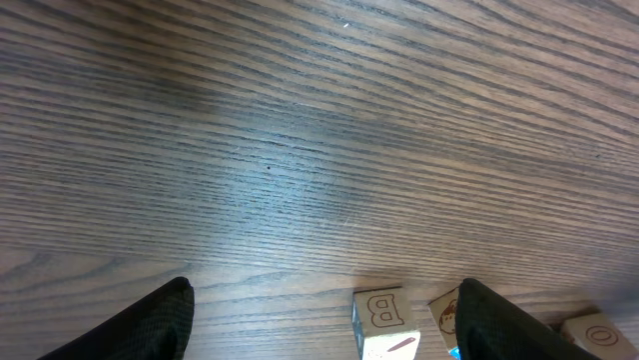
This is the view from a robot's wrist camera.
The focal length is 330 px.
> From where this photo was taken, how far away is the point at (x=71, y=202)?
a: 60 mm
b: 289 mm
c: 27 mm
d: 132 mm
d
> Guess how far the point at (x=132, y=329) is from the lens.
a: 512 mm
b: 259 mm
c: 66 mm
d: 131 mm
c
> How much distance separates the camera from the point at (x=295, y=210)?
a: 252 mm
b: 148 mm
b
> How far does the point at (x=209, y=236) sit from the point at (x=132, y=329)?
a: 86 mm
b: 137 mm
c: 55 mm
a
